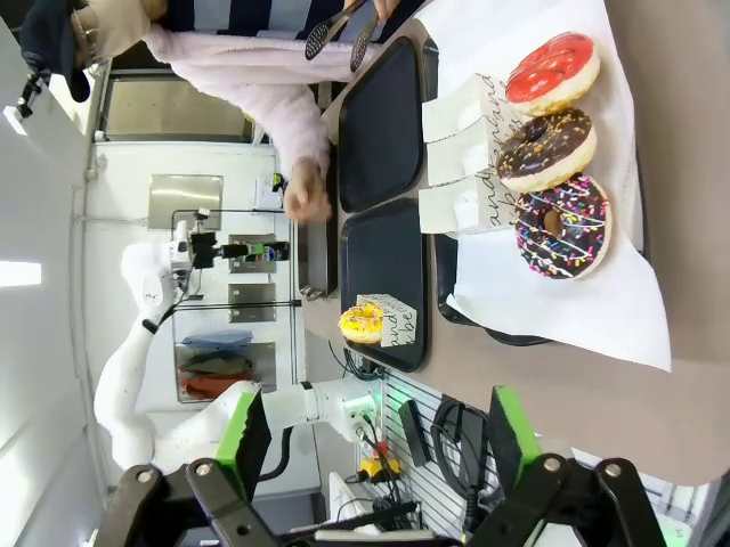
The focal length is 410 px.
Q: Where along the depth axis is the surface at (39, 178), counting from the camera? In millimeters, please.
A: Around 1971 millimeters
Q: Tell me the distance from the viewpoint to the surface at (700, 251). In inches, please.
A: Around 9.0 inches
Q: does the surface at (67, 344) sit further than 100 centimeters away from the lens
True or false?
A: True
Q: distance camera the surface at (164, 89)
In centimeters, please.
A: Around 286.1 centimeters
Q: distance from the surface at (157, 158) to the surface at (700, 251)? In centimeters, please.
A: Around 341.7 centimeters
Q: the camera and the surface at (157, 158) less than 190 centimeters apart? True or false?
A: False
